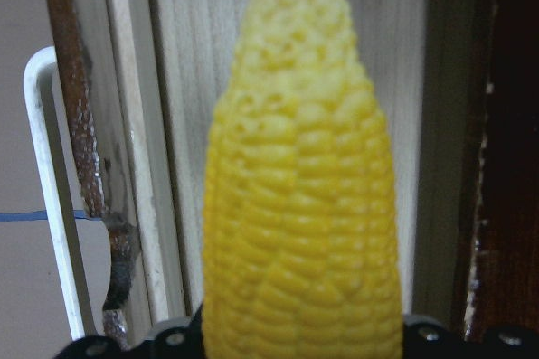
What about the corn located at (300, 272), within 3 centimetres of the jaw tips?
no
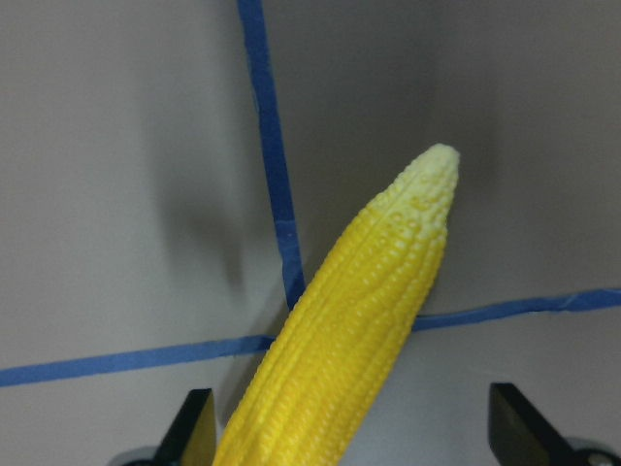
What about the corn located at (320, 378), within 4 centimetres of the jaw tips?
yes
